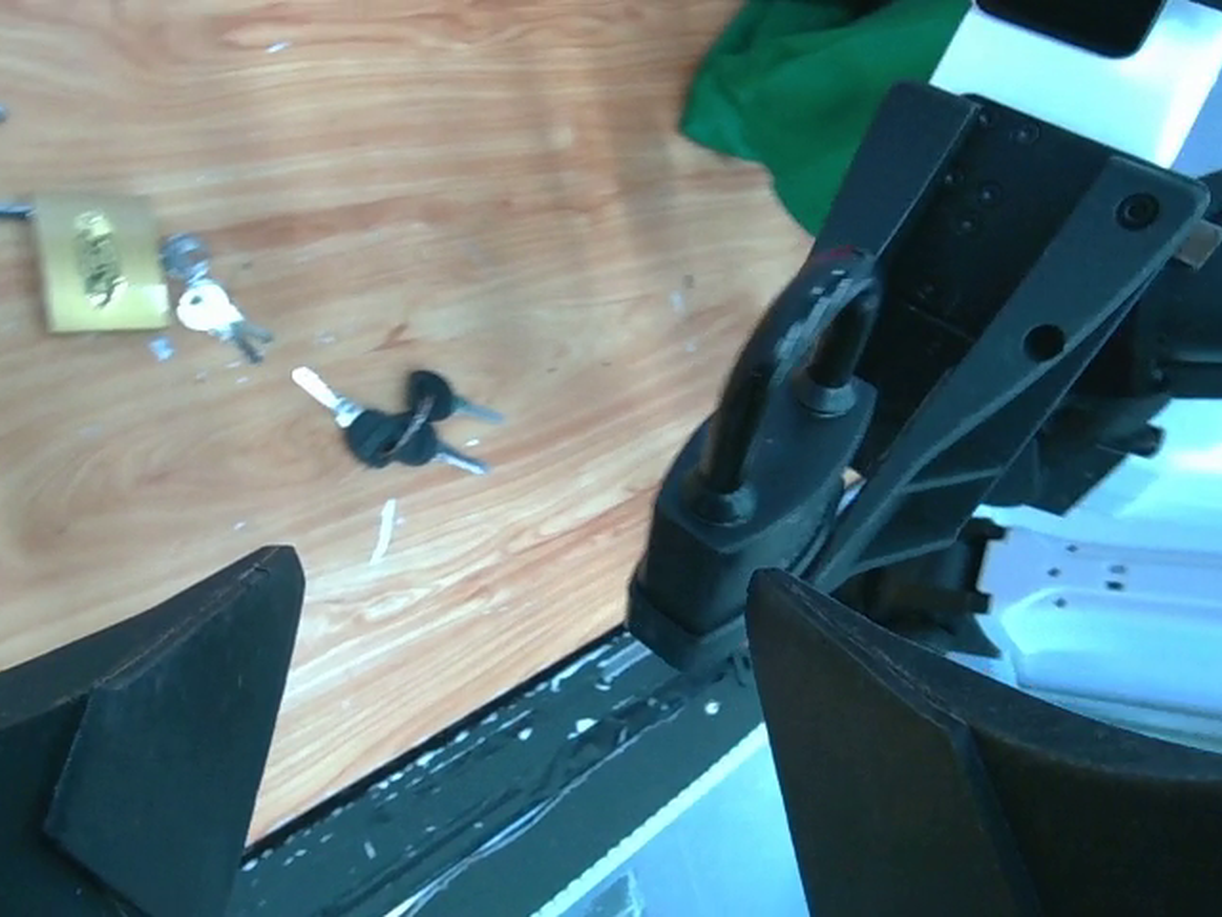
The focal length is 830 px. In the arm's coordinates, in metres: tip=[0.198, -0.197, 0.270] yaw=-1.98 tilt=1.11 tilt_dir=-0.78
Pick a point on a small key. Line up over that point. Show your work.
Small key: pixel (428, 386)
Where the gripper would land: (174, 557)
Gap right in the picture: about 0.119 m
Gap up in the picture: about 0.091 m
Picture right, in the arm's axes = (cos(yaw), sin(yaw)) = (cos(-1.98), sin(-1.98)) = (-0.398, -0.917)
Picture up, in the arm's axes = (-sin(yaw), cos(yaw)) = (0.917, -0.398)
Move = gap right * picture right + gap up * picture up = 0.119 * (-0.398, -0.917) + 0.091 * (0.917, -0.398) = (0.036, -0.145) m
New position = tip + move = (0.198, -0.197) + (0.036, -0.145) = (0.234, -0.342) m
Length of the move = sqrt(0.036^2 + (-0.145)^2) = 0.149 m
Lined up already (within 0.02 m)? 0.149 >= 0.02, so no
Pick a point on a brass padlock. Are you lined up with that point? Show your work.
Brass padlock: pixel (96, 228)
Where the gripper would land: (174, 557)
Gap right in the picture: about -0.044 m
Gap up in the picture: about 0.132 m
Picture right, in the arm's axes = (cos(yaw), sin(yaw)) = (cos(-1.98), sin(-1.98)) = (-0.398, -0.917)
Picture up, in the arm's axes = (-sin(yaw), cos(yaw)) = (0.917, -0.398)
Move = gap right * picture right + gap up * picture up = -0.044 * (-0.398, -0.917) + 0.132 * (0.917, -0.398) = (0.139, -0.012) m
New position = tip + move = (0.198, -0.197) + (0.139, -0.012) = (0.337, -0.209) m
Length of the move = sqrt(0.139^2 + (-0.012)^2) = 0.140 m
Lined up (within 0.02 m)? 0.140 >= 0.02, so no
